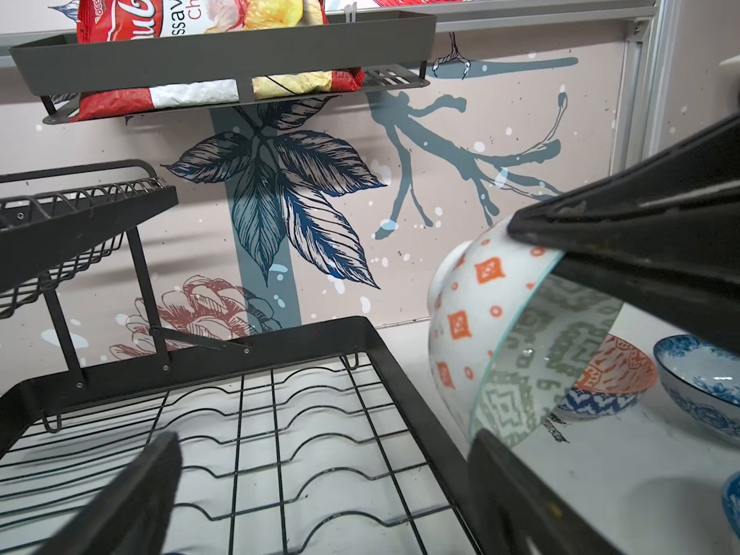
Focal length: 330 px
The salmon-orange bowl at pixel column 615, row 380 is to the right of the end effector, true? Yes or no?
yes
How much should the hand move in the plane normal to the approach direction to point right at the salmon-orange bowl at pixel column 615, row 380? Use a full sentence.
The in-plane displacement from the gripper axis to the salmon-orange bowl at pixel column 615, row 380 amounts to 30.5cm to the right and 16.8cm down.
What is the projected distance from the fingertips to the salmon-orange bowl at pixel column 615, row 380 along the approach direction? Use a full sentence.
The along-axis distance from the fingertips to the salmon-orange bowl at pixel column 615, row 380 works out to 18.1cm.
